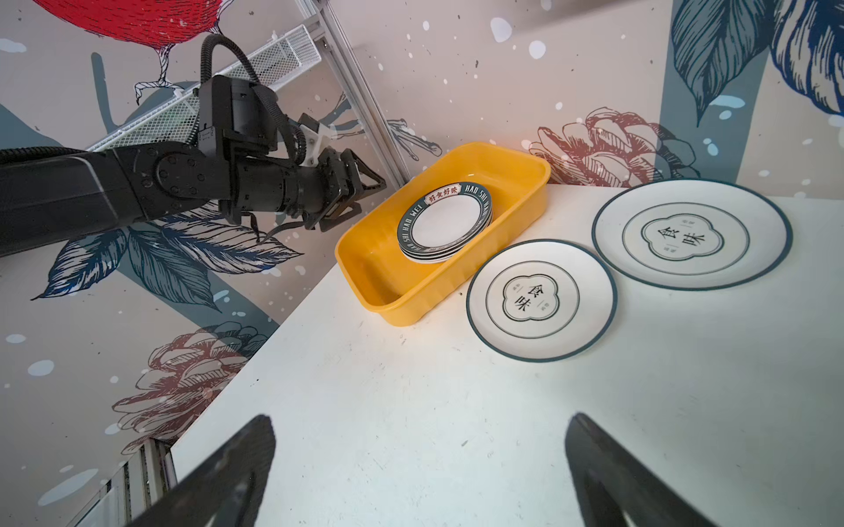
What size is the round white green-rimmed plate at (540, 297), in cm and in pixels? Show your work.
True size ≈ 17.9 cm
Edges: (467, 300), (616, 300)
Size in pixels = 616 - 467 = 149 px
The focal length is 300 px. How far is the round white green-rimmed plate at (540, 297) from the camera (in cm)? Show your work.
Distance from the camera = focal length * true size / size in pixels = 300 * 17.9 / 149 = 36.0 cm
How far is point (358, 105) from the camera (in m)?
0.686
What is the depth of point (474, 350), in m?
0.387
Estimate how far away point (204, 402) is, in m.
0.586
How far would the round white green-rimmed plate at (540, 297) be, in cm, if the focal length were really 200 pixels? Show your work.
Distance from the camera = focal length * true size / size in pixels = 200 * 17.9 / 149 = 24.0 cm
